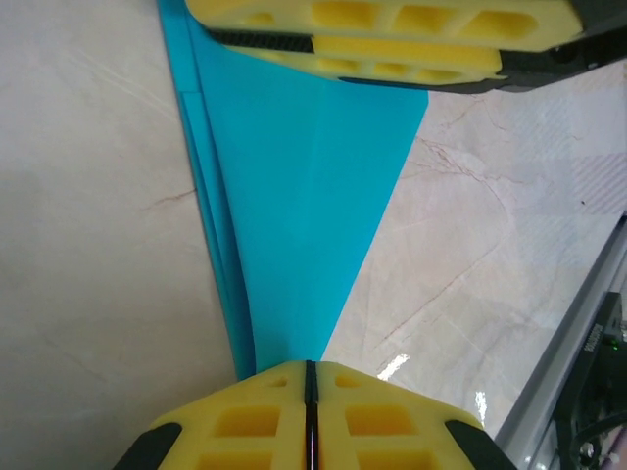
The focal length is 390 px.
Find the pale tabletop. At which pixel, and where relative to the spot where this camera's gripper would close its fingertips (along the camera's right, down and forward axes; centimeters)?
(89, 246), offset (-3.9, -3.3, -2.6)

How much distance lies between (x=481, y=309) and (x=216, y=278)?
0.14 meters

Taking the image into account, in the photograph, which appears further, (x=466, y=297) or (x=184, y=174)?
(x=466, y=297)

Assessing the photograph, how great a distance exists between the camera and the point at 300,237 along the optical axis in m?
0.09

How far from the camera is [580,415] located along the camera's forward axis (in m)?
0.27

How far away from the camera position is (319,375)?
8.0cm

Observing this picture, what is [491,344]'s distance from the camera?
18.7 centimetres

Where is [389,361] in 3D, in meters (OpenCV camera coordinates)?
(0.027, 0.042, 0.128)

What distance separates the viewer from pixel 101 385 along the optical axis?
0.07m

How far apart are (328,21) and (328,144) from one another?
4.0 centimetres

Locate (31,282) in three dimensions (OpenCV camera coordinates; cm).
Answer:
(-4.4, 0.7, 6.1)

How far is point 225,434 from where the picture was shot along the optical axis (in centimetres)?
6.8

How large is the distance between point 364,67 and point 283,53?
0.066 feet

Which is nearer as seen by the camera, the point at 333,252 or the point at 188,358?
the point at 188,358

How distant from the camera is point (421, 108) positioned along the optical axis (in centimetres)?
13.6

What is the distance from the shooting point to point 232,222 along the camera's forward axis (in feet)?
0.28

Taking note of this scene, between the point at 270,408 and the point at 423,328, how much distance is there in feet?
0.29
